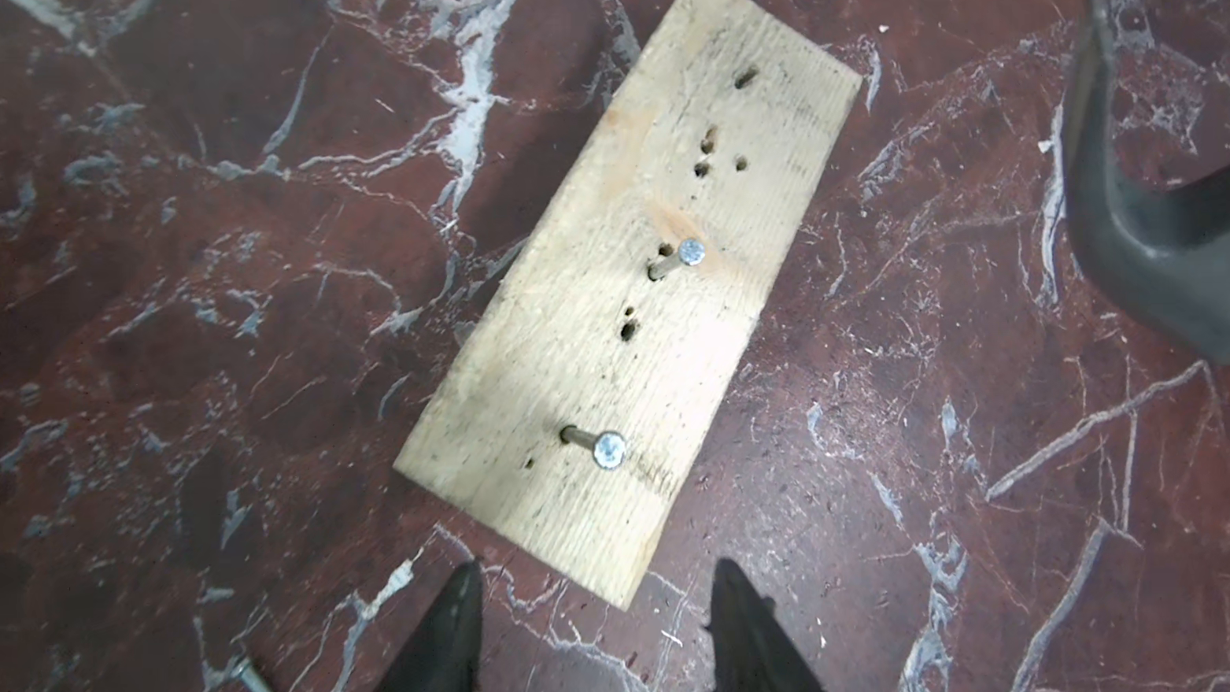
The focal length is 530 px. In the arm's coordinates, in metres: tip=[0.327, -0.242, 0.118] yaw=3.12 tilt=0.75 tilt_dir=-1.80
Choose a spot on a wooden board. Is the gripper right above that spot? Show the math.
Wooden board: pixel (730, 85)
Where the gripper would land: (556, 524)
Gap right in the picture ≈ 0.063 m
Gap up in the picture ≈ 0.140 m
Picture right, in the arm's axes = (cos(yaw), sin(yaw)) = (cos(3.12), sin(3.12)) = (-1.000, 0.022)
Picture up, in the arm's axes = (-sin(yaw), cos(yaw)) = (-0.022, -1.000)
Move = gap right * picture right + gap up * picture up = 0.063 * (-1.000, 0.022) + 0.140 * (-0.022, -1.000) = (-0.066, -0.139) m
New position = tip + move = (0.327, -0.242) + (-0.066, -0.139) = (0.261, -0.381) m
Distance to move = sqrt((-0.066)^2 + (-0.139)^2) = 0.154 m
Lined up (within 0.02 m)? 0.154 >= 0.02, so no
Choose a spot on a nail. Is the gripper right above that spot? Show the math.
Nail: pixel (688, 256)
Where the gripper would land: (556, 524)
Gap right in the picture ≈ 0.039 m
Gap up in the picture ≈ 0.074 m
Picture right, in the arm's axes = (cos(yaw), sin(yaw)) = (cos(3.12), sin(3.12)) = (-1.000, 0.022)
Picture up, in the arm's axes = (-sin(yaw), cos(yaw)) = (-0.022, -1.000)
Move = gap right * picture right + gap up * picture up = 0.039 * (-1.000, 0.022) + 0.074 * (-0.022, -1.000) = (-0.041, -0.073) m
New position = tip + move = (0.327, -0.242) + (-0.041, -0.073) = (0.286, -0.315) m
Distance to move = sqrt((-0.041)^2 + (-0.073)^2) = 0.084 m
Lined up (within 0.02 m)? 0.084 >= 0.02, so no
